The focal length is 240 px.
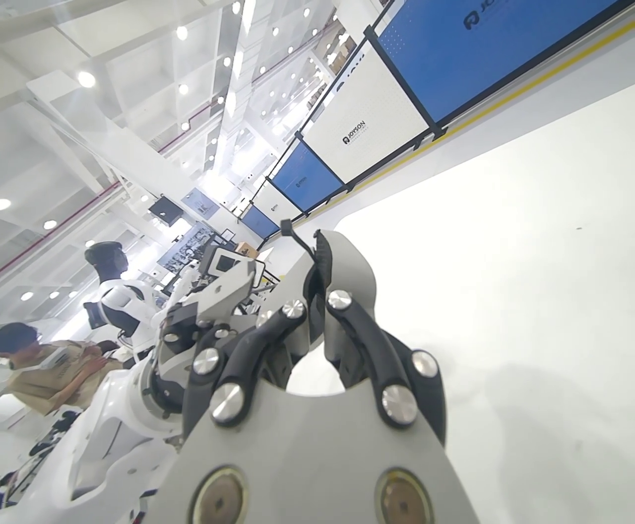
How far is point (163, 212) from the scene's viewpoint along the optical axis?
15.762 feet

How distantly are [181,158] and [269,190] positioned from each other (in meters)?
3.272

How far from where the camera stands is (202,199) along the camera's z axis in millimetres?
4998

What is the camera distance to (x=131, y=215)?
17.459 ft

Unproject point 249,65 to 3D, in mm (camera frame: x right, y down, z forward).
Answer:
(-1759, -4467, 5368)

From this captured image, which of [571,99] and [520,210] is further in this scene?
[571,99]

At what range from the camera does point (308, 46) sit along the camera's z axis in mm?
5699

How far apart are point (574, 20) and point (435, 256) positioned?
2268 mm

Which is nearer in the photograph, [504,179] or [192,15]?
[504,179]

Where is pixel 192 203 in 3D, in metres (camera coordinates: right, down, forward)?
(-2.887, -1.030, 4.918)

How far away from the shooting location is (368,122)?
2.394m

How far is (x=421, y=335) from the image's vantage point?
25.7 cm

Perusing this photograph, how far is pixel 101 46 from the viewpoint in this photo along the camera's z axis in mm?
3733

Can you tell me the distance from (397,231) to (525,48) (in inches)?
85.43

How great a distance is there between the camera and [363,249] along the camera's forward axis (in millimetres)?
492

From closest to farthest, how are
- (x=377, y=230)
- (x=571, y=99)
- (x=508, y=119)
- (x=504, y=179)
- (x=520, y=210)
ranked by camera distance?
(x=520, y=210)
(x=504, y=179)
(x=377, y=230)
(x=571, y=99)
(x=508, y=119)

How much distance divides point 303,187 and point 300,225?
679 millimetres
